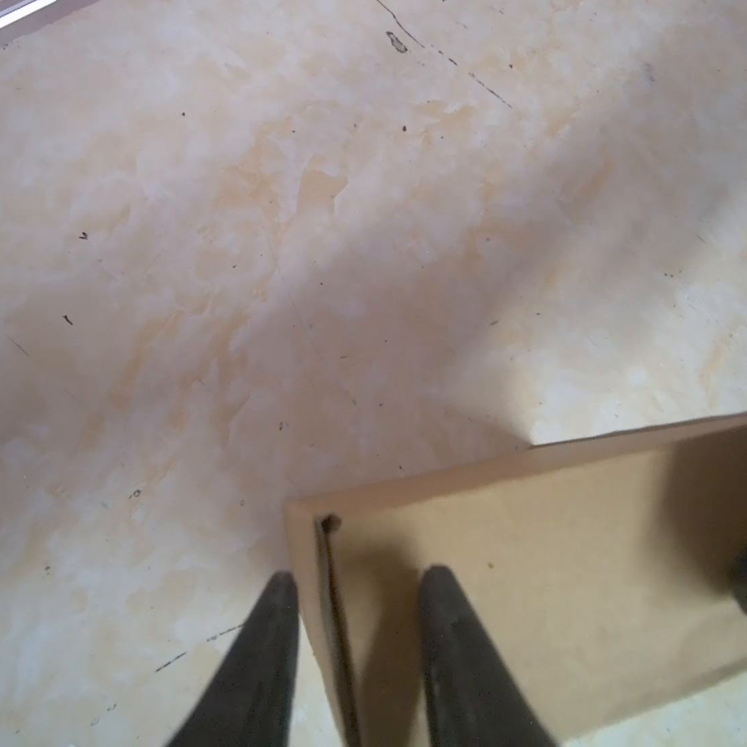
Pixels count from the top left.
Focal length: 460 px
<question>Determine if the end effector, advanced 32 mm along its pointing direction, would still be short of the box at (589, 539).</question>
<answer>nope</answer>
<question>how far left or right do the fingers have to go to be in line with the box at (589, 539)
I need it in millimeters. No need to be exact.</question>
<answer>right 55 mm</answer>
